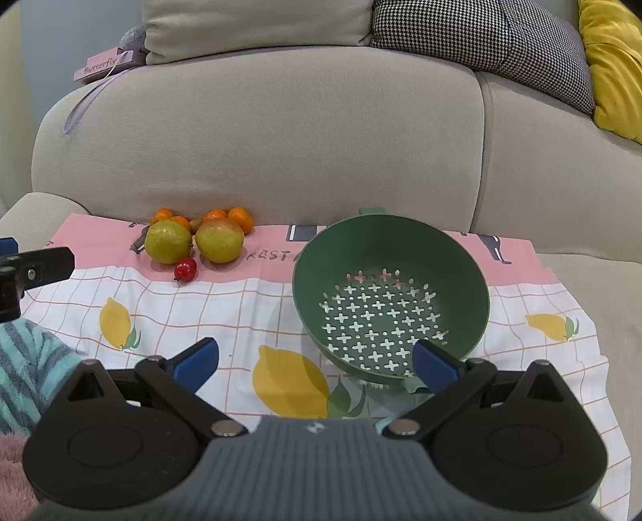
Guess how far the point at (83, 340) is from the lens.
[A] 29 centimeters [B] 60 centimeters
A
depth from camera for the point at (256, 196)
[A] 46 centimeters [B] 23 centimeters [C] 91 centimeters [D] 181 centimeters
A
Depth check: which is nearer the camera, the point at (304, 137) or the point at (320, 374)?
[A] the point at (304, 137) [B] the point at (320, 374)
B
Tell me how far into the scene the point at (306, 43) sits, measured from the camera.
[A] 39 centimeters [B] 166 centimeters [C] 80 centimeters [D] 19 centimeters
A
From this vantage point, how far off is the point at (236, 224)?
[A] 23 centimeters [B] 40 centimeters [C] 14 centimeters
B
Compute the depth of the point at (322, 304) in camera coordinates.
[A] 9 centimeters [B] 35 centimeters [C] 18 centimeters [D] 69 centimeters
B
